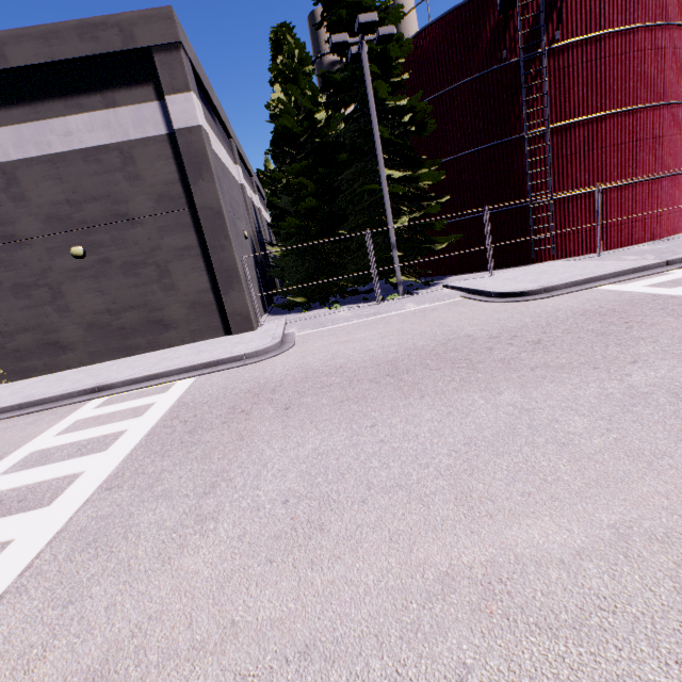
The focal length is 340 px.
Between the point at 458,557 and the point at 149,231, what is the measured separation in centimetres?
1401

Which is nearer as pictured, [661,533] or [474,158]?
[661,533]

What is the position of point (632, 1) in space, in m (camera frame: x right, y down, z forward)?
(12.24, -14.25, 14.32)

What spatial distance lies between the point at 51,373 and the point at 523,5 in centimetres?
2488

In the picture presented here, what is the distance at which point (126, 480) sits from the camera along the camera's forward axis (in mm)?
4918

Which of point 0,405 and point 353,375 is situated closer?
point 353,375

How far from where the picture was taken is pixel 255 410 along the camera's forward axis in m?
6.44

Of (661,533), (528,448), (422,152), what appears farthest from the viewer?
(422,152)

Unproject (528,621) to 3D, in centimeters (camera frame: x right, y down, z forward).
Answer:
(121, 181, 220)

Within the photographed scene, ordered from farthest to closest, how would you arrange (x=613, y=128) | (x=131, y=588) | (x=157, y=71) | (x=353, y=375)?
(x=613, y=128)
(x=157, y=71)
(x=353, y=375)
(x=131, y=588)

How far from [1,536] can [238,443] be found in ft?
9.58

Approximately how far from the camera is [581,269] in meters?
12.5

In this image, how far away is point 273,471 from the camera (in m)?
4.39

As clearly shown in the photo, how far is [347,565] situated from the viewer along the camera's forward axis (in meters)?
2.86

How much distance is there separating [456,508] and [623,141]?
20193 mm

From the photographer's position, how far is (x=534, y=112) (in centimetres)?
1566

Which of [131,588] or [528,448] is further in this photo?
[528,448]

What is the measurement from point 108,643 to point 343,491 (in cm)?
224

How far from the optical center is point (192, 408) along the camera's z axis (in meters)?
7.22

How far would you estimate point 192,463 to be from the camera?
502cm

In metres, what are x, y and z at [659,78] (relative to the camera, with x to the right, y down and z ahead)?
(14.23, -11.75, 15.25)

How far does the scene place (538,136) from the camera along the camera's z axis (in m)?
15.9

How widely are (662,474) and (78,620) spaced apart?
5.27 metres
